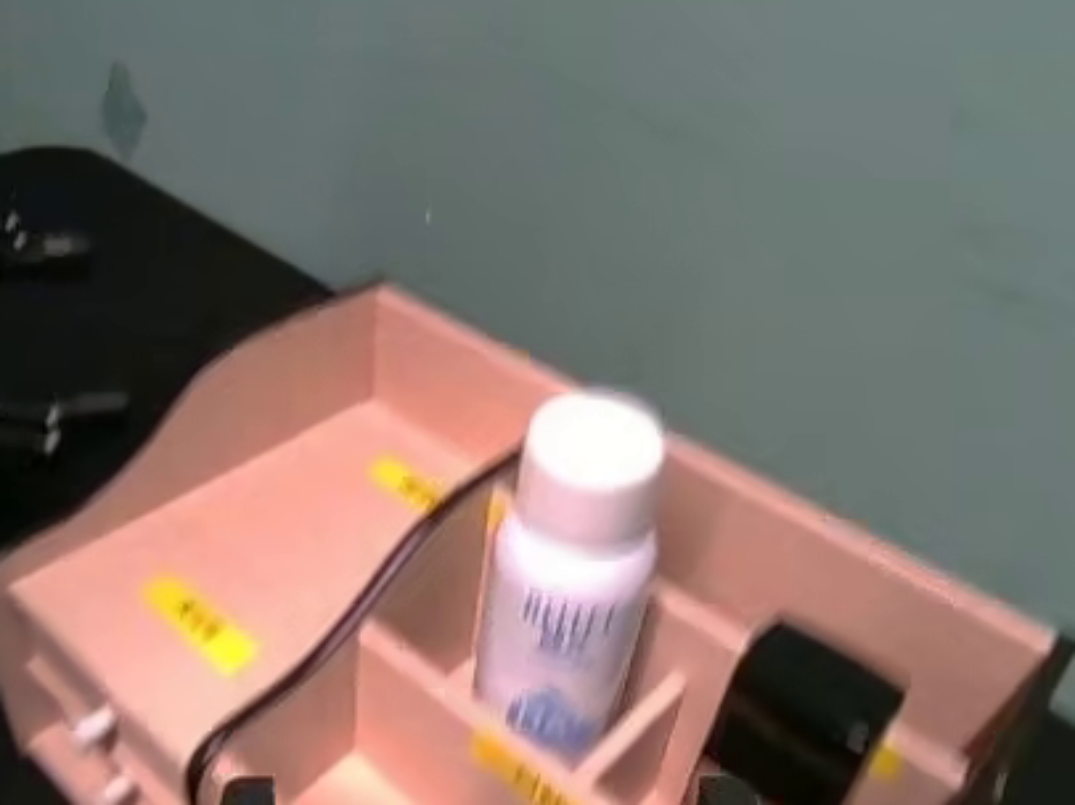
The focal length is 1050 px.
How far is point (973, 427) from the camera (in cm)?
43.9
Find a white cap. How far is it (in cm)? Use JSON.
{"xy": [594, 443], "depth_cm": 25.6}
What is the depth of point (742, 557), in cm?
34.6
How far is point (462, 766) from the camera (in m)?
0.31
